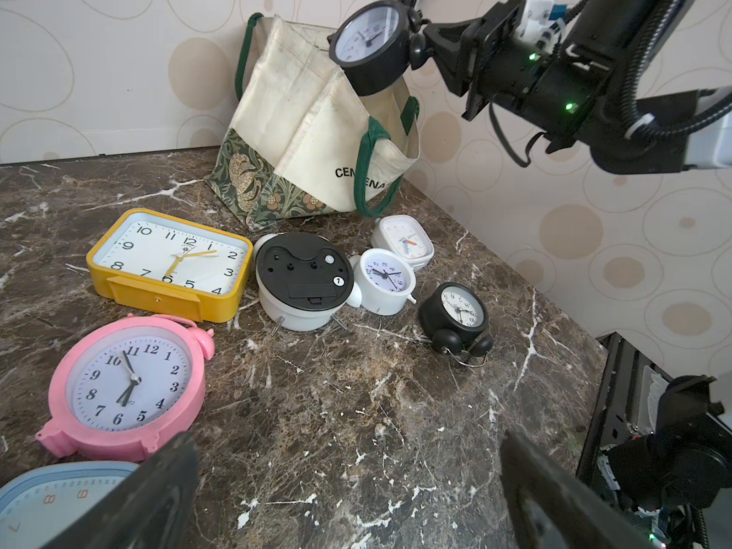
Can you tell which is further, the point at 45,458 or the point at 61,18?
the point at 61,18

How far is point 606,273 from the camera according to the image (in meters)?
0.61

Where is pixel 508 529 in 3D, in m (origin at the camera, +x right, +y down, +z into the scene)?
(0.141, 0.238, 0.314)

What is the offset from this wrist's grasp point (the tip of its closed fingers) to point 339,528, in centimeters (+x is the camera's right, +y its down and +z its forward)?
(-1.8, 15.1, 16.5)

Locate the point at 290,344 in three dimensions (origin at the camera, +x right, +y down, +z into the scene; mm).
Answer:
(-89, 76, 352)

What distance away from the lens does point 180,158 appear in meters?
0.49

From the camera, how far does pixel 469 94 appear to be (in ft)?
1.17

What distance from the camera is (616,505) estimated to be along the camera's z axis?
1.200 ft

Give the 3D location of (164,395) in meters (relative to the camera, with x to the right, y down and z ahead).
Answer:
(-0.170, 0.096, 0.249)

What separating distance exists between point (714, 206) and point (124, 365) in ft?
2.60

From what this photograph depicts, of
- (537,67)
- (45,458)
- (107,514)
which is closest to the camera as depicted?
(107,514)

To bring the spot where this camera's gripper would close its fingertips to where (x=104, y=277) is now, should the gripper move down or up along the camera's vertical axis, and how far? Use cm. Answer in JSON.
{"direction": "up", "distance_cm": 4.8}

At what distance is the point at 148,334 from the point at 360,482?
0.773ft

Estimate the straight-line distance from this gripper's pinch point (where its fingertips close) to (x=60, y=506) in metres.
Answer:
0.22

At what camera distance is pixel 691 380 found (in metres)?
0.35

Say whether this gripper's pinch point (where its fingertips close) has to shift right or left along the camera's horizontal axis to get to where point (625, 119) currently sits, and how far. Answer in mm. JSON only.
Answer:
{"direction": "right", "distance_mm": 211}

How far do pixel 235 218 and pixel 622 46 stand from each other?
0.45 m

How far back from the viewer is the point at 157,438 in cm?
21.8

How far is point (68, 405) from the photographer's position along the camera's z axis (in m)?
0.21

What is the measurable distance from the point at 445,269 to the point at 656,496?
35.7 centimetres

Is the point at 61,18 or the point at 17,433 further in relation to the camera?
the point at 61,18

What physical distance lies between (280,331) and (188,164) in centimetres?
33.1

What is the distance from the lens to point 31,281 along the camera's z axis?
29.0 cm

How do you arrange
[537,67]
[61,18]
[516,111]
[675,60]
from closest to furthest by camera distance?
[537,67] < [516,111] < [61,18] < [675,60]

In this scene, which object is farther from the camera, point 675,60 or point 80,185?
point 675,60

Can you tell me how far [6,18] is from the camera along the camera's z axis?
323 mm

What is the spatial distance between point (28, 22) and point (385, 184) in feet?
1.50
